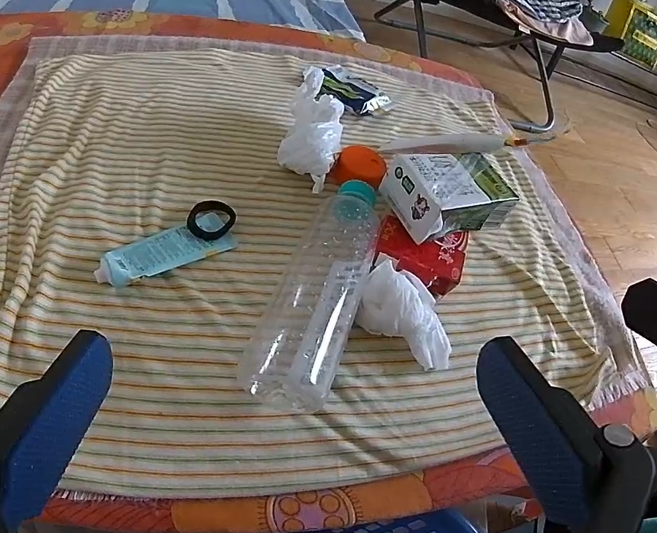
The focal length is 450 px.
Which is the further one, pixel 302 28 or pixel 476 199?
pixel 302 28

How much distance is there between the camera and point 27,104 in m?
0.362

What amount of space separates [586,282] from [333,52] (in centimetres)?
46.8

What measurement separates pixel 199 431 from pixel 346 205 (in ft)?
0.650

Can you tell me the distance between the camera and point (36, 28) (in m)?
0.475

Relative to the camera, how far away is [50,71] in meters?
0.397

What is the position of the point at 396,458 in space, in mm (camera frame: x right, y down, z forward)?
(45, 125, 272)

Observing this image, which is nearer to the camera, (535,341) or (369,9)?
(535,341)

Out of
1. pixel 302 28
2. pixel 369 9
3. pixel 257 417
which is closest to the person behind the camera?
pixel 257 417

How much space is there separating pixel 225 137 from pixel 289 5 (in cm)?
50.0

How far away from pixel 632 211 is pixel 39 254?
150.7 cm

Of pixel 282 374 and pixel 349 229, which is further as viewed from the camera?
pixel 349 229

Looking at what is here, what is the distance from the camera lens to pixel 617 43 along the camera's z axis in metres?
1.016

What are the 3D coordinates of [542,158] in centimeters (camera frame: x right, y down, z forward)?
(64.8, -30.3, 121.9)

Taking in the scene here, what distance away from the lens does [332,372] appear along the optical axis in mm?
279

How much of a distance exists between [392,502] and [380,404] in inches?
2.70

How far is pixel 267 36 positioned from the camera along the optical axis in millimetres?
584

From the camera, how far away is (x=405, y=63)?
672 millimetres

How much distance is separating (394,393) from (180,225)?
197 millimetres

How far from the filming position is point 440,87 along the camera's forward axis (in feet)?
1.981

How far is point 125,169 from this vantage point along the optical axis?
34.7 cm

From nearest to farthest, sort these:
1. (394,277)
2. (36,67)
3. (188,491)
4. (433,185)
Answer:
(188,491) < (394,277) < (433,185) < (36,67)

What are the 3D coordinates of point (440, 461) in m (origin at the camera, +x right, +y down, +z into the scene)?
(0.076, 0.132, 0.279)
